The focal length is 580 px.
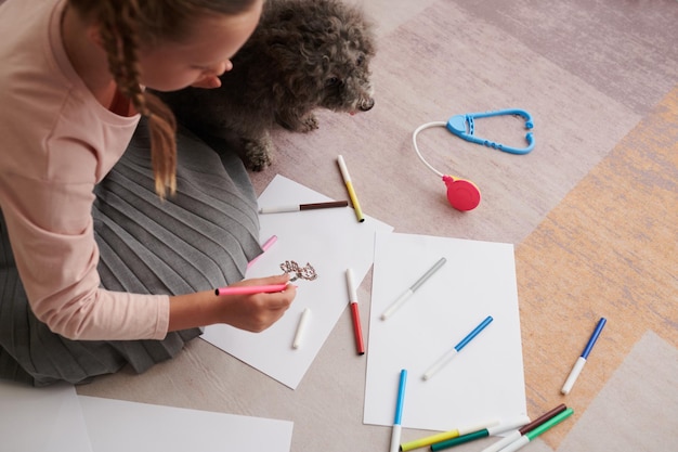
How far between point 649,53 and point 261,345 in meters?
1.24

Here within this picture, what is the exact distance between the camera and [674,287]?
1113 mm

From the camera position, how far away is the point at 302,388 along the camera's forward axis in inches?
38.0

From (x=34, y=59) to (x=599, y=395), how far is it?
0.98 metres

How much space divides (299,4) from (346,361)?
599mm

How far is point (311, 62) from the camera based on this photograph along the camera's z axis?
3.02ft

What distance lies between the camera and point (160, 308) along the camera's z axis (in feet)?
2.62

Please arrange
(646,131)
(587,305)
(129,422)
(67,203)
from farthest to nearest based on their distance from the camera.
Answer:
(646,131) > (587,305) > (129,422) > (67,203)

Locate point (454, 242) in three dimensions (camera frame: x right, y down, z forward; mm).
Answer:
(226, 32, 1131)

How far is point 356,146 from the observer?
126 cm

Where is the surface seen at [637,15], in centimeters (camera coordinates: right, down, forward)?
(81, -57, 157)

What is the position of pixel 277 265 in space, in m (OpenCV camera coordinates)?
(-0.11, 0.07, 1.08)

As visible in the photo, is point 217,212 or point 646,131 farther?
point 646,131

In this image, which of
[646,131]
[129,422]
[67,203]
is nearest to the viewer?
[67,203]

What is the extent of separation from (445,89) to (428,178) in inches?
10.8

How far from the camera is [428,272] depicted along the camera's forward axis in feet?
3.53

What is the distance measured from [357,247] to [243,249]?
22 cm

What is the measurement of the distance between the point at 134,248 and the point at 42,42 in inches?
14.6

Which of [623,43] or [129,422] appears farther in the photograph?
[623,43]

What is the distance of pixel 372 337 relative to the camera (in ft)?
3.32

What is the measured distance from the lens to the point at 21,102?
0.65m

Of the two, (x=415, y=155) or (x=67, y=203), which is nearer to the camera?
(x=67, y=203)

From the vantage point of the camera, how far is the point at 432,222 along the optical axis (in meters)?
1.16
